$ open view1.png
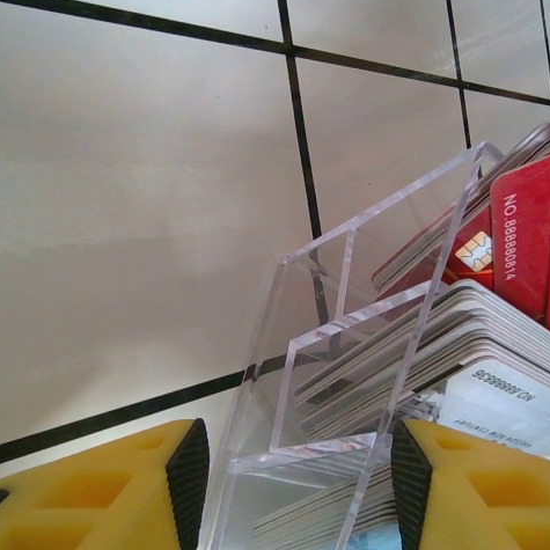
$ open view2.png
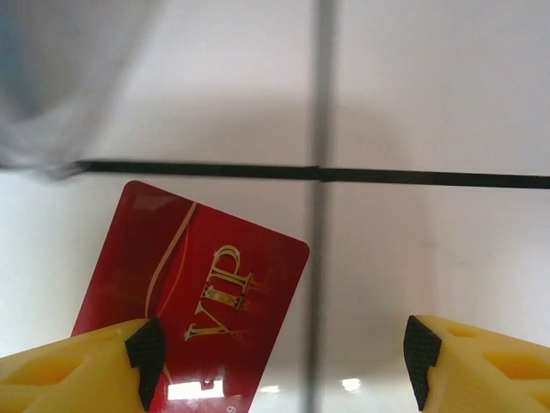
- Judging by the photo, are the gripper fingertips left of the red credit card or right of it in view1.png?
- left
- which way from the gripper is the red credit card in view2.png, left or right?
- left
